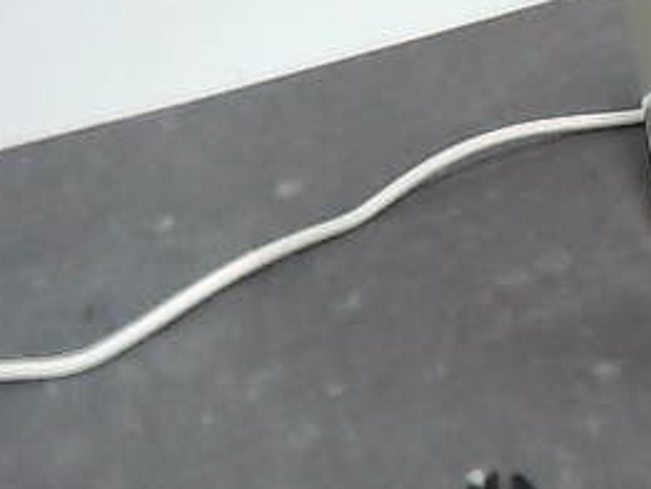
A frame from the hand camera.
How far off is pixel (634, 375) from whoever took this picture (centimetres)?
36.0 cm
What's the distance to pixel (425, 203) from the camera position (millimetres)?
525 mm
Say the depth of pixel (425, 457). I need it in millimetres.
356 mm
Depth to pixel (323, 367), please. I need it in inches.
16.7 in
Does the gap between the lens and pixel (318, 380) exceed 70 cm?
no
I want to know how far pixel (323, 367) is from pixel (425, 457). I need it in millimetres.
78 mm
